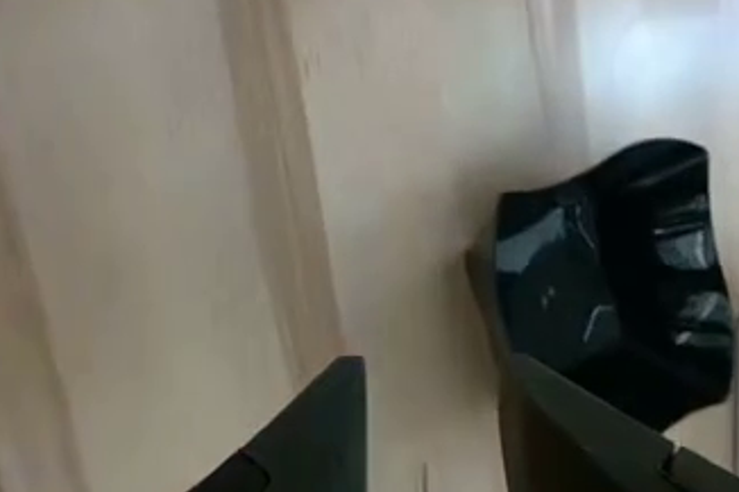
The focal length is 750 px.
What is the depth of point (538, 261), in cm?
22.8
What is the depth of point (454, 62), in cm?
21.8
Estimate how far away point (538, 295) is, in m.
0.230
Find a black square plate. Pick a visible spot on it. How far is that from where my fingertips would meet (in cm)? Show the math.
Where the fingertips would meet: at (452, 397), depth ≈ 10.9 cm
Black square plate: at (622, 298), depth ≈ 24.5 cm
Ahead = object depth - fingertip depth = 24.5 - 10.9 = 13.6 cm
Right of the fingertips ≈ 6.9 cm
Down from the fingertips ≈ -0.9 cm
Total distance = √(ahead² + right² + down²) = √(13.6² + 6.9² + (-0.9)²) = 15.3 cm
